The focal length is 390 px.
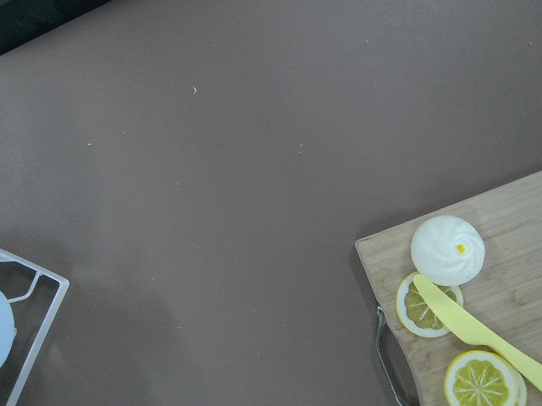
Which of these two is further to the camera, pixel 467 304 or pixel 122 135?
pixel 122 135

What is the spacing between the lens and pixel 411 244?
0.352 metres

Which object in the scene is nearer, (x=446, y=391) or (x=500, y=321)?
(x=446, y=391)

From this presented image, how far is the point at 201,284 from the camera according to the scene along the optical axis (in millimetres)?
371

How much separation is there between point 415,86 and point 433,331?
0.756 ft

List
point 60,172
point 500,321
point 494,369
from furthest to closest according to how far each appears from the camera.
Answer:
point 60,172
point 500,321
point 494,369

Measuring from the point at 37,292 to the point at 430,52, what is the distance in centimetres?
44.8

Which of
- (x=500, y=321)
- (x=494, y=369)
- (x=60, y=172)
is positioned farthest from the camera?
(x=60, y=172)

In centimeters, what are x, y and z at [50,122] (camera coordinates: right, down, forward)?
(-22.5, -8.5, 40.1)

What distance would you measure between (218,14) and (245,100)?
0.097 meters

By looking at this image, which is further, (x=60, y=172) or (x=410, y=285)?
(x=60, y=172)

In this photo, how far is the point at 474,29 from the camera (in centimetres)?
39.1

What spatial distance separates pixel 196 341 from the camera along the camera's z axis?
0.364m

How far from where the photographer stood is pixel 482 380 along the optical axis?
1.044 feet

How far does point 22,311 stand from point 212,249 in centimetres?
19.2

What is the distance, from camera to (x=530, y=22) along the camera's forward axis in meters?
0.389

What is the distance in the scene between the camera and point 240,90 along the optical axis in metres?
0.395

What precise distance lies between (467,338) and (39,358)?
0.387 metres

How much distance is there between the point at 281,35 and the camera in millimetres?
400

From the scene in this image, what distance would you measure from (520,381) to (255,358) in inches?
8.78

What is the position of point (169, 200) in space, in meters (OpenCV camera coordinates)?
(-0.099, -0.004, 0.384)

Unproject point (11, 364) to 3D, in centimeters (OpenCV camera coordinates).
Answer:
(-24.5, 15.1, 36.9)

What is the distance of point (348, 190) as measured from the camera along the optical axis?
1.233ft
